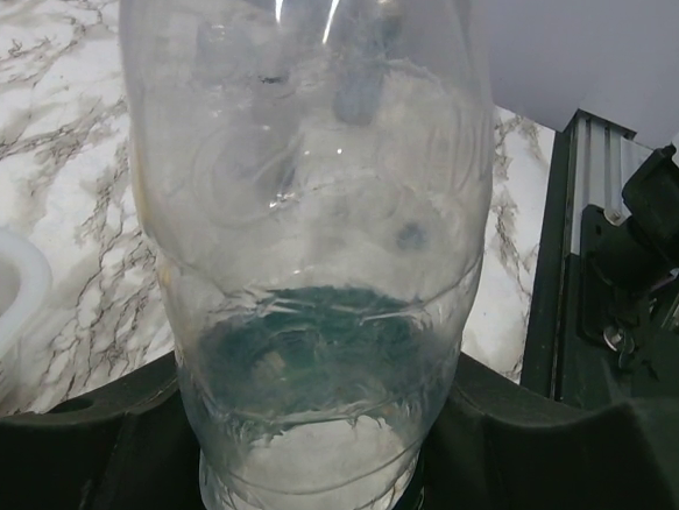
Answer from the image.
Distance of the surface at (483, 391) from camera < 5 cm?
No.
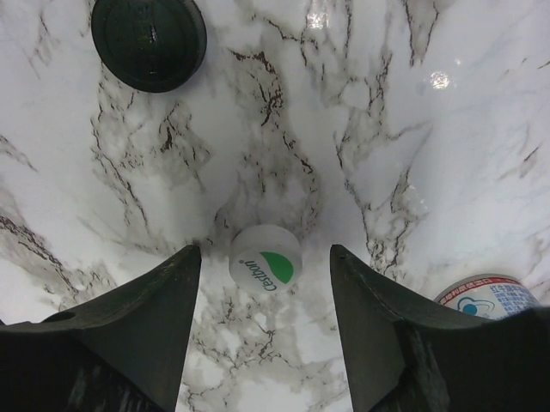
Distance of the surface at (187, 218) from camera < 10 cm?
No.
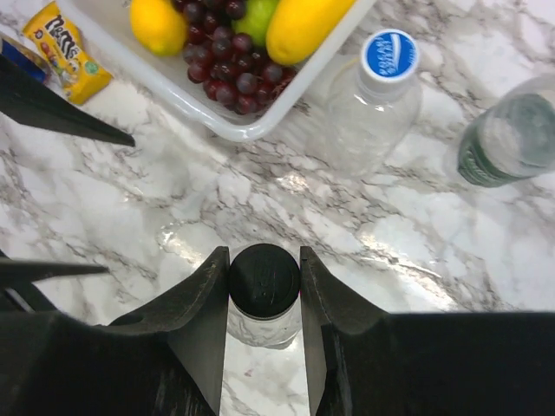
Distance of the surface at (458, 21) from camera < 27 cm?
No.
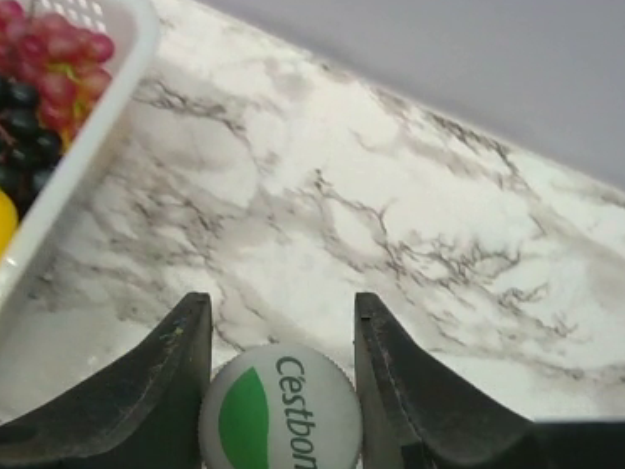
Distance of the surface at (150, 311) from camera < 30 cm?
No.
